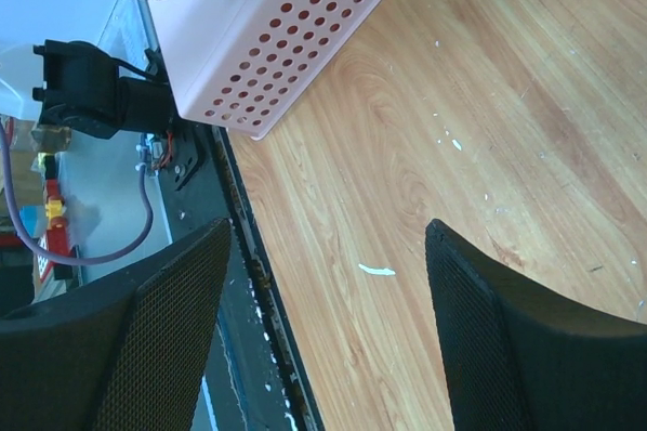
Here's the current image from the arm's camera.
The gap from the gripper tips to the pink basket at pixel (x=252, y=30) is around 228 mm.
